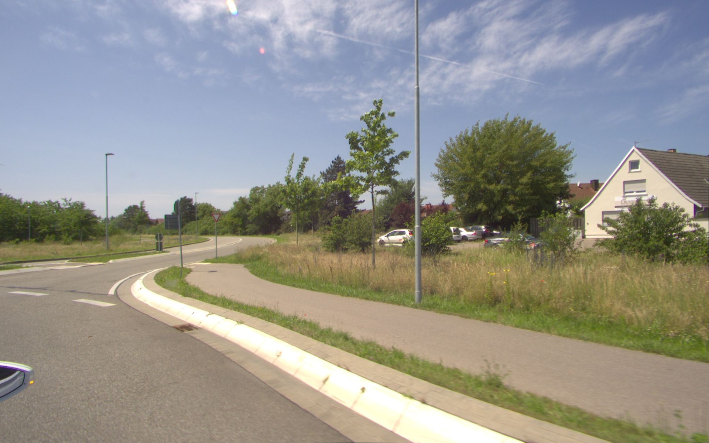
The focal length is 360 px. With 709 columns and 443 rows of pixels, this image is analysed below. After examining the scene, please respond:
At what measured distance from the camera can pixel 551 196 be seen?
40681 mm

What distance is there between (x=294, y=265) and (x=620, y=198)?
33809 mm

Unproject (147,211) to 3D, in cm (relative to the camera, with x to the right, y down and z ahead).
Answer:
(-2740, -212, 4796)

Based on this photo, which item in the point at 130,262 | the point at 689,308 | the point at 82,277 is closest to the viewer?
the point at 689,308

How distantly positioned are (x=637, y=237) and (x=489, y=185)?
2764 cm

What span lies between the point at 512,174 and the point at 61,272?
129ft

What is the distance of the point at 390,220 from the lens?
5606cm

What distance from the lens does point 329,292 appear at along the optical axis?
9484 millimetres

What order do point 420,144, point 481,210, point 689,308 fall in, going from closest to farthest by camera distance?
point 689,308, point 420,144, point 481,210

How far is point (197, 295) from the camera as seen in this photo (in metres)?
8.18

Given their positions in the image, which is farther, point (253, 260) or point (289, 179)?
point (289, 179)

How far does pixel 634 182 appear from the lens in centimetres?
3327

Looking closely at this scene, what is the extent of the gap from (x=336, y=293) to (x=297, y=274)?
12.4ft

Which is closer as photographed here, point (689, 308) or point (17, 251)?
point (689, 308)

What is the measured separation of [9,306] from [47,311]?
1.39 meters

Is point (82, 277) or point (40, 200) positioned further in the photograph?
point (40, 200)

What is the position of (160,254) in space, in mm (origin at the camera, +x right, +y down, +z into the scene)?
(-13783, 1802, 25711)

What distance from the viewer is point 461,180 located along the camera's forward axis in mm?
40827

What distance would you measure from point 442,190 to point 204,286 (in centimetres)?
3686

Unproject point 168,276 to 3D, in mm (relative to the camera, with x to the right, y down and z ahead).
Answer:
(-6236, 1537, 12101)

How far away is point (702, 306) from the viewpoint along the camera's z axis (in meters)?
5.62

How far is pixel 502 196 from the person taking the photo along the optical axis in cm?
4110

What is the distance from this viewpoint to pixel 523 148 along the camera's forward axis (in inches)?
1528
